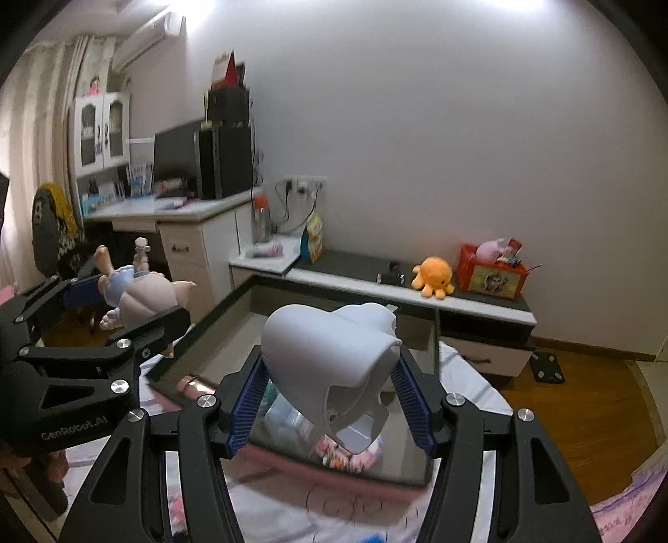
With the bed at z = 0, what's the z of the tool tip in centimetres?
around 14.0cm
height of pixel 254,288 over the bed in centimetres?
around 3.3cm
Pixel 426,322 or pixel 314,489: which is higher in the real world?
pixel 426,322
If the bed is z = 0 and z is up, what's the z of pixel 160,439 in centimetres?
around 16.8cm
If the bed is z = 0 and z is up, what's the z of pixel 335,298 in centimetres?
around 3.8cm
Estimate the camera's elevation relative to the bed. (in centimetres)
around 23.9cm
